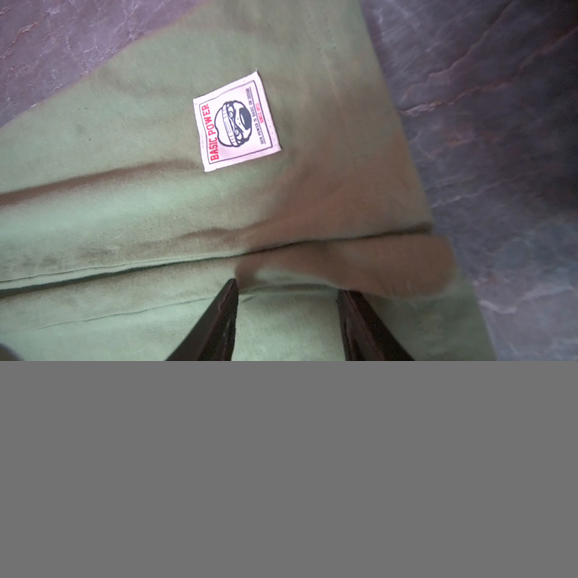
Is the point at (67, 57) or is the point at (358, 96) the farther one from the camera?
the point at (67, 57)
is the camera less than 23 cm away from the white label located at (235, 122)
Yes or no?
yes
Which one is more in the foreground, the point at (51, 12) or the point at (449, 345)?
the point at (449, 345)
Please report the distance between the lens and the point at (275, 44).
10 cm
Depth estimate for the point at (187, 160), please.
11 cm
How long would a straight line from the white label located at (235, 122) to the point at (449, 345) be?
13 cm
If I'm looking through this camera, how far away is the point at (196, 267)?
11 cm
